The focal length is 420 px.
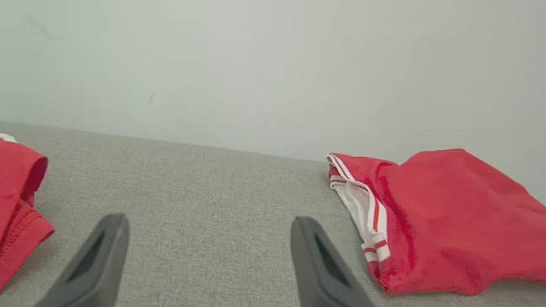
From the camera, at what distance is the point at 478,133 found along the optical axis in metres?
0.674

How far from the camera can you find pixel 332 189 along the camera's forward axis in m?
0.403

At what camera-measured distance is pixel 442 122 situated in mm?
663

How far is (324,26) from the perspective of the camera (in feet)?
1.974

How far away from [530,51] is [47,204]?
0.650m

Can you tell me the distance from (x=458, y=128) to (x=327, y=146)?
0.639 feet

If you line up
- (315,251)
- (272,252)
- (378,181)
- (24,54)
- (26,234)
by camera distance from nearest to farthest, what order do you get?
1. (315,251)
2. (26,234)
3. (272,252)
4. (378,181)
5. (24,54)

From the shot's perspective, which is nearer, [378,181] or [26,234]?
[26,234]

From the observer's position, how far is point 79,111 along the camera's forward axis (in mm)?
612

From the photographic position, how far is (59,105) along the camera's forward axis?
1.988ft

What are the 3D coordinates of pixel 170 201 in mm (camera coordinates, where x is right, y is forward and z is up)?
(-81, 318, -38)

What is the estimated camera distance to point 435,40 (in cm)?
62.1

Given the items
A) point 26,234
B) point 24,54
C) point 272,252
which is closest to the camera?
point 26,234

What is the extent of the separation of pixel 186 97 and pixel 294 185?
0.292 metres

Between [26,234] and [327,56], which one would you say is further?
[327,56]

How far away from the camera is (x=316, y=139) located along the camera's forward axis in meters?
0.657

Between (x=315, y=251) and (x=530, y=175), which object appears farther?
(x=530, y=175)

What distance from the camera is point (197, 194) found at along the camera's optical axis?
1.109 feet

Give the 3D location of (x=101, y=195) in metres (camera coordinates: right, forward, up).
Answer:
(-0.132, 0.306, -0.032)

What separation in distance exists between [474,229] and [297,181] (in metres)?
0.152

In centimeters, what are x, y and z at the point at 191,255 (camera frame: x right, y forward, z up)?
(-5.3, 26.3, -6.7)

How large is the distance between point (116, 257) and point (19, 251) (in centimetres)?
15.6

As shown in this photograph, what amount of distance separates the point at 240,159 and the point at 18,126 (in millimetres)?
251
